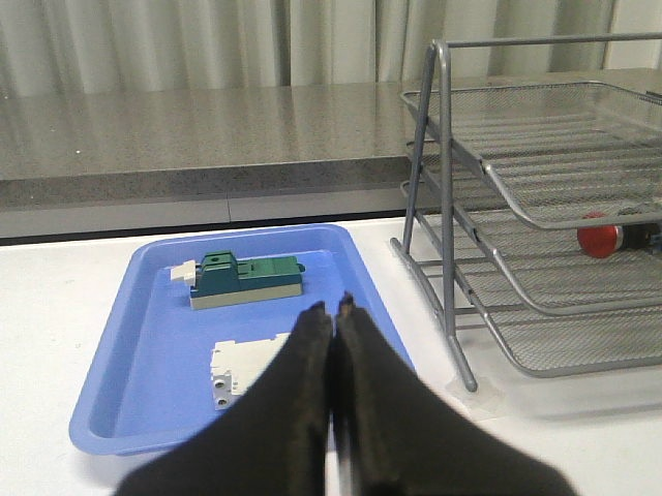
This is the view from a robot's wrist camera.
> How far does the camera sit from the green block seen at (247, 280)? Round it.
~54 cm
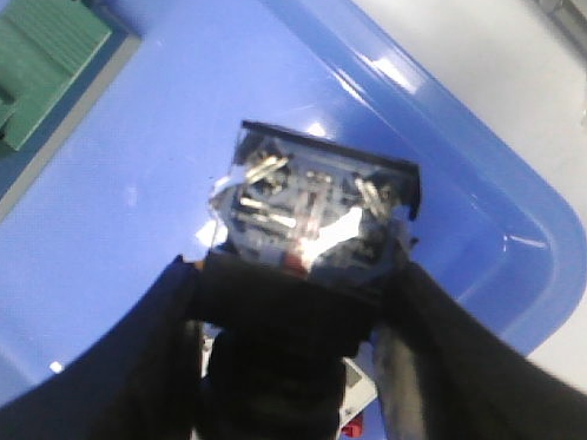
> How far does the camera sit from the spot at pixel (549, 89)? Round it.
~24 cm
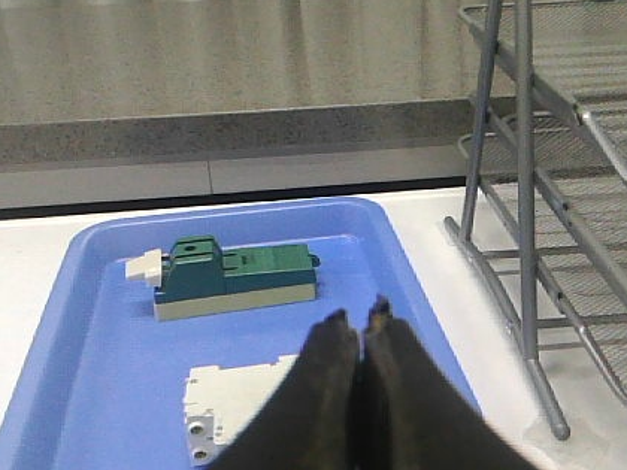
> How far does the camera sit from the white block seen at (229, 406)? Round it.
~41 cm
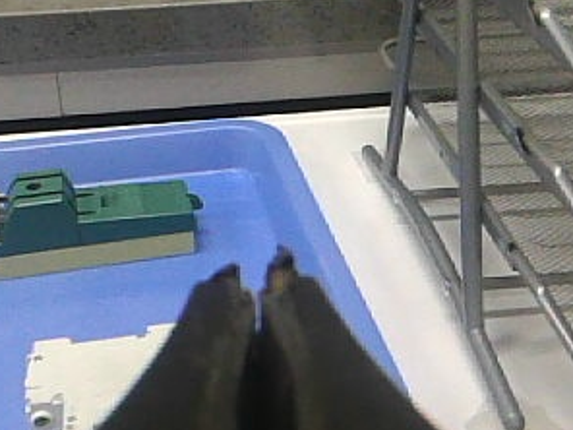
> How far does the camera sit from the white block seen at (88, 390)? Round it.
~41 cm
